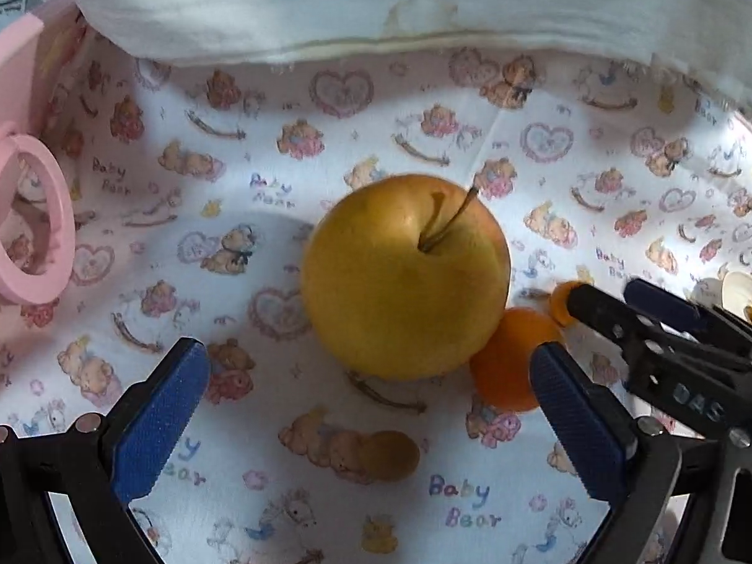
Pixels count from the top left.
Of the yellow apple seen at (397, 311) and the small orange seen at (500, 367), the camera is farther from the small orange.
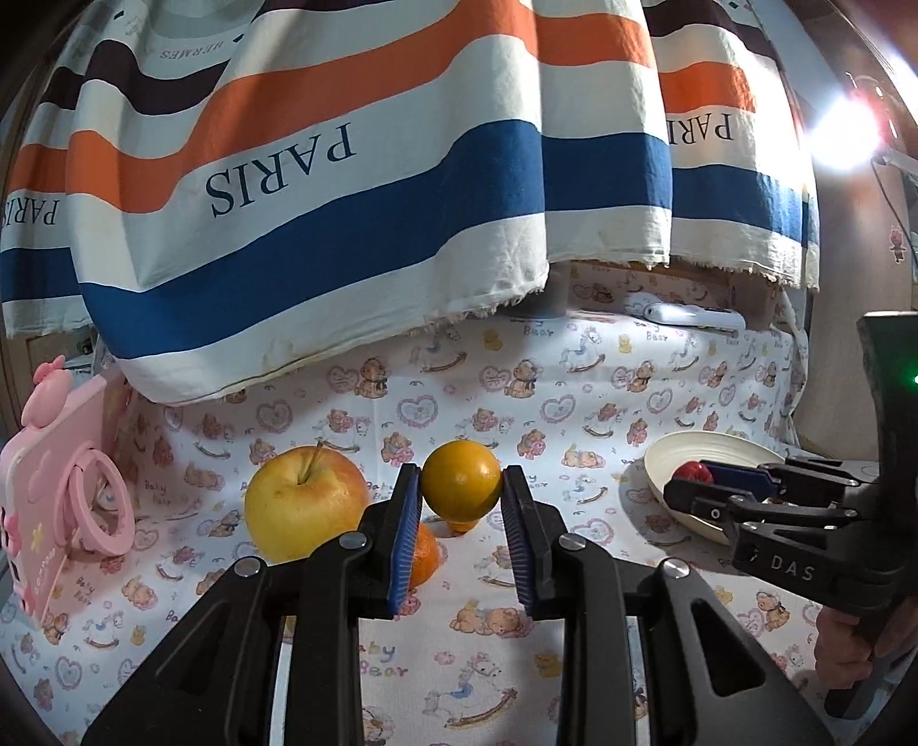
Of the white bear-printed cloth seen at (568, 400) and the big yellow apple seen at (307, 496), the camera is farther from the white bear-printed cloth.
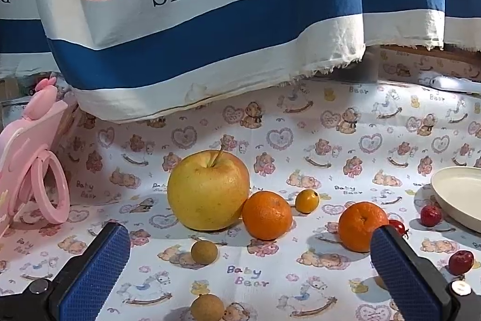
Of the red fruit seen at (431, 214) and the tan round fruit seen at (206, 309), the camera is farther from the red fruit.
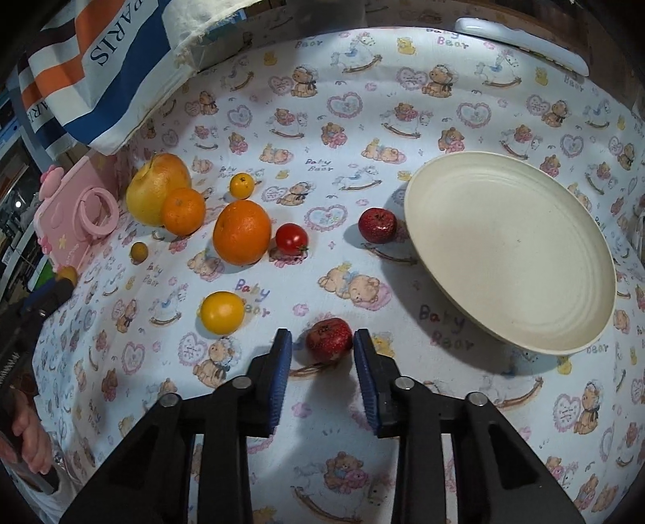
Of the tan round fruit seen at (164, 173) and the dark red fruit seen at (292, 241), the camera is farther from the tan round fruit.
